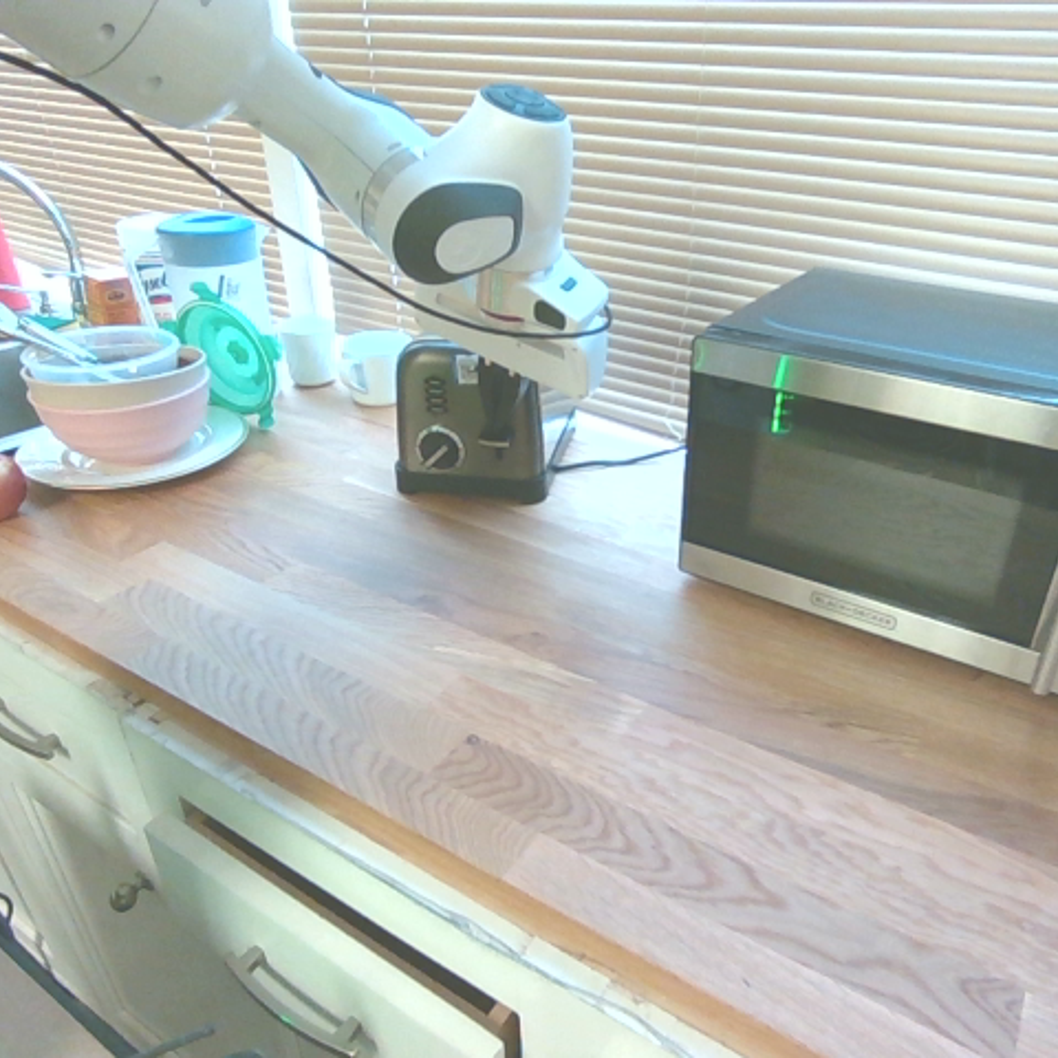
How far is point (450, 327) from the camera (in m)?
0.84
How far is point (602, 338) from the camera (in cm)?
78.3
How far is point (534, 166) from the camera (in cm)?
66.4
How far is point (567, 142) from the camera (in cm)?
67.2
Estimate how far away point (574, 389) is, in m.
0.81
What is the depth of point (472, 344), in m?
0.84
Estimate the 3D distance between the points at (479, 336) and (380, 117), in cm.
21.4
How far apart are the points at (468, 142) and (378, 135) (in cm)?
7.4
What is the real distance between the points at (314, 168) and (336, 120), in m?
0.04
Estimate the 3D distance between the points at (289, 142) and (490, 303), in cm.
19.7
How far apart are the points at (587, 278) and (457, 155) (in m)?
0.17
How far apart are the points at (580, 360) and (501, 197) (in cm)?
17.1
